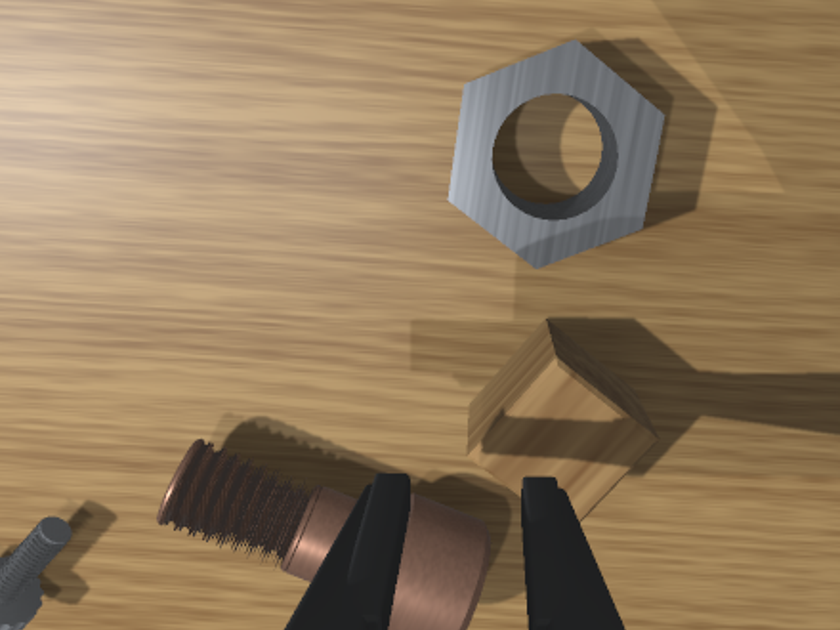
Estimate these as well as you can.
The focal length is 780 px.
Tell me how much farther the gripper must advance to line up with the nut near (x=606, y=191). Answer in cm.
3.2

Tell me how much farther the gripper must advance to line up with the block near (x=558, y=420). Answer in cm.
2.4

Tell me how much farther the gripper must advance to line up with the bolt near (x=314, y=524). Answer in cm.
2.8

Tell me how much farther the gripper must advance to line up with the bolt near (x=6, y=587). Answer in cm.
3.6

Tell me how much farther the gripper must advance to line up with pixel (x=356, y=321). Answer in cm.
5.1

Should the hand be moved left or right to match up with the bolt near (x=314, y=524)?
left

